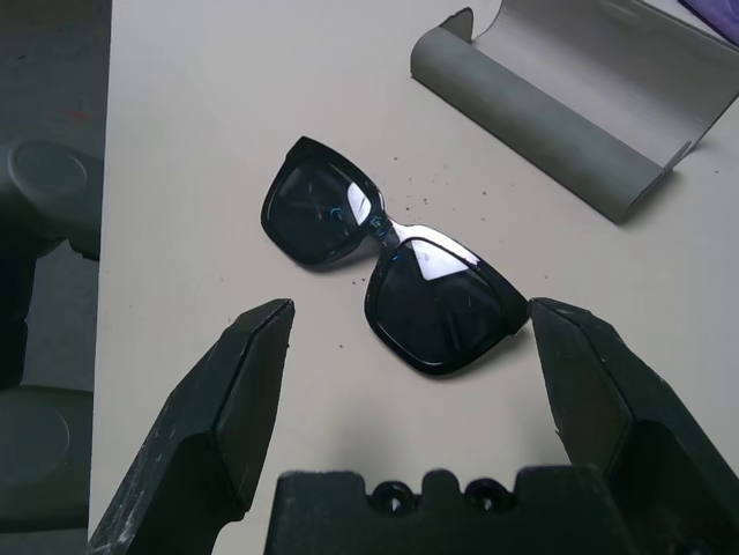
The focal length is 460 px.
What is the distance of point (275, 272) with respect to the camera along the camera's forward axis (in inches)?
8.15

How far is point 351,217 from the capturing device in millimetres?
207

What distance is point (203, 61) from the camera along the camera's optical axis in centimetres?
27.4

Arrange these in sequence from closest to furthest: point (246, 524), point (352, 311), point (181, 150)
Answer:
1. point (246, 524)
2. point (352, 311)
3. point (181, 150)

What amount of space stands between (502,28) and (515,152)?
104 millimetres

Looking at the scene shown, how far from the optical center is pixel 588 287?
210 millimetres

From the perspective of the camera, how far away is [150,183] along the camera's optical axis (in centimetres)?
22.8

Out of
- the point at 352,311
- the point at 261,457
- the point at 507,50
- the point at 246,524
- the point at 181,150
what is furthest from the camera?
the point at 507,50

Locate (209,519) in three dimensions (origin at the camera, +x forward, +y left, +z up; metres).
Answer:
(0.082, 0.028, -0.044)

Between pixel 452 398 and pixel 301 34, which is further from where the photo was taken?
pixel 301 34

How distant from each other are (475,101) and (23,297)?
0.389 metres

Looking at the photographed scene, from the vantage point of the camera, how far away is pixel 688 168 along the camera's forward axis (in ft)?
0.817

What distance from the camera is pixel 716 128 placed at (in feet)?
0.866

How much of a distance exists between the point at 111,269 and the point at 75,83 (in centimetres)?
158.5

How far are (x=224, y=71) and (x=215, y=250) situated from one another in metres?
0.126

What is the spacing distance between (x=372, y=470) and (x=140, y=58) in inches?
10.55

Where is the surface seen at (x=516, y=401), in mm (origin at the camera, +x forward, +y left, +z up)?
(184, -62, -50)

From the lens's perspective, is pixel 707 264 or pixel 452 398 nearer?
pixel 452 398

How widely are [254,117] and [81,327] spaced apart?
1.048 metres

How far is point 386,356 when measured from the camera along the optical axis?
19.0cm

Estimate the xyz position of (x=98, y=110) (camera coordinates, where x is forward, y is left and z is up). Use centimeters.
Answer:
(137.4, 81.1, 50.9)

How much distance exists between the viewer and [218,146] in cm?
24.2

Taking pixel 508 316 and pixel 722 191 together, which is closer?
pixel 508 316
